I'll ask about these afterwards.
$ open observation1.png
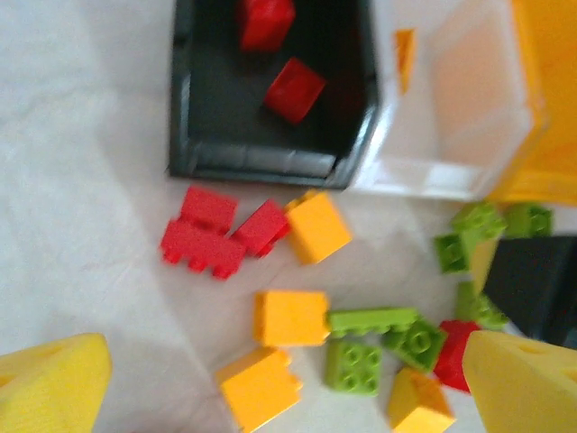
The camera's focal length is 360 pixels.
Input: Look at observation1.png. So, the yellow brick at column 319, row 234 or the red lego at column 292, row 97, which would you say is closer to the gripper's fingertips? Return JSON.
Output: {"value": "yellow brick"}
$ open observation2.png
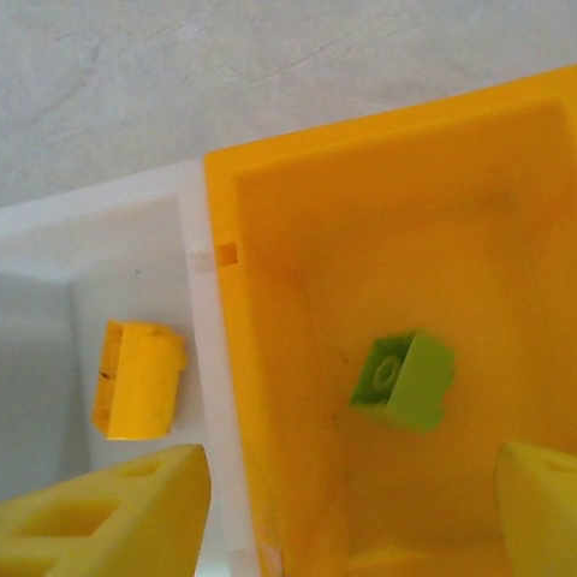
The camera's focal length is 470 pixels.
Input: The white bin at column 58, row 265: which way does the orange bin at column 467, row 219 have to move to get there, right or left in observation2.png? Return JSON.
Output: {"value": "left"}
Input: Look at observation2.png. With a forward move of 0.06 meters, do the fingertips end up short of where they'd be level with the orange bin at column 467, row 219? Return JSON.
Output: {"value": true}
